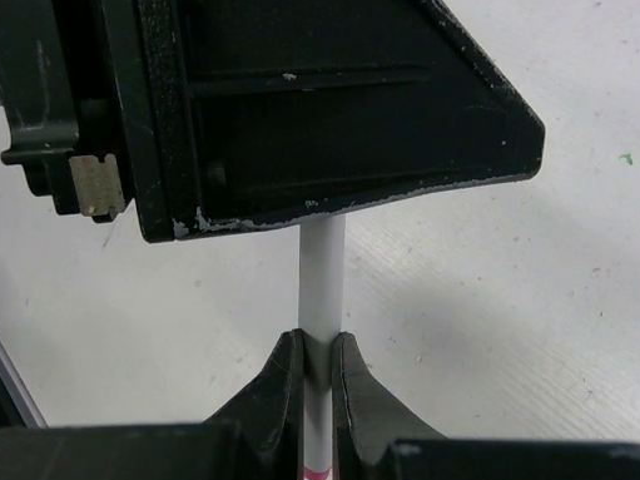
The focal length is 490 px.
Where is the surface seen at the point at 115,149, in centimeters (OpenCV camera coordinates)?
(-3.3, -1.4, 8.0)

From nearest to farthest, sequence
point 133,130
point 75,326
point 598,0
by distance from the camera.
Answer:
point 133,130 < point 598,0 < point 75,326

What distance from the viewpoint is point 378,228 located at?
31.3 cm

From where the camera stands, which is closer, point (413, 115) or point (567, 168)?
point (413, 115)

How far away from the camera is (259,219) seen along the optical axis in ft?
0.30

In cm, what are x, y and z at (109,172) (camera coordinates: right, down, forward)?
(-3.3, -1.1, 7.8)

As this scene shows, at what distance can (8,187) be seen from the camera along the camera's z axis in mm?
449

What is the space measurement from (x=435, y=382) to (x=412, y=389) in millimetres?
13

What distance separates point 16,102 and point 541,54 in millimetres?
326

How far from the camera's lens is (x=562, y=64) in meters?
0.31

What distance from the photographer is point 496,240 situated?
28.6 centimetres

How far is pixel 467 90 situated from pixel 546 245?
0.20 meters

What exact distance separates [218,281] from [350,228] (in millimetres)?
97

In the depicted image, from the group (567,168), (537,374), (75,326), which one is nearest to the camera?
(537,374)

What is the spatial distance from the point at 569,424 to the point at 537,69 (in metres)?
0.22

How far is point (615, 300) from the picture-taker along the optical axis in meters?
0.25

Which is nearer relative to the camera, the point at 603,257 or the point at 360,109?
the point at 360,109

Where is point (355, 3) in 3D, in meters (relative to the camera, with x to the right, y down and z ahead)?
(0.006, -0.042, 0.090)

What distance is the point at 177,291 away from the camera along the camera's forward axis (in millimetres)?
346

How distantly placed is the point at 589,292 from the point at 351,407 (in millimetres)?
221

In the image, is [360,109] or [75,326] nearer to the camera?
[360,109]

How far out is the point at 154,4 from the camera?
0.236 ft

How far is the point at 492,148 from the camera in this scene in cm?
10.6
